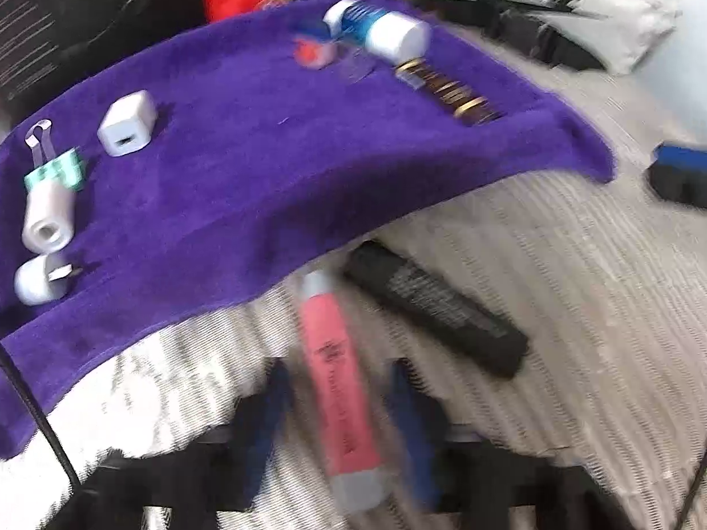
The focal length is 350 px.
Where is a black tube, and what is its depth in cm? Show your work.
Location: (434, 311)
Endpoints: (422, 331), (450, 285)
Apparent size = √((450 − 422)² + (331 − 285)²) = 54 px
Physical size ≈ 2.0 cm
Distance = focal length × physical size ÷ apparent size = 350 × 2.0 ÷ 54 = 13.0 cm
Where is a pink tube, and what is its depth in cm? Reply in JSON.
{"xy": [340, 385], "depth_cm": 11.5}
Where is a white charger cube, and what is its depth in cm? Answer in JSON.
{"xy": [126, 125], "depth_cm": 16.6}
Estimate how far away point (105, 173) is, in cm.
17.5
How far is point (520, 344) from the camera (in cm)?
11.9
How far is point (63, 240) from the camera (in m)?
0.147
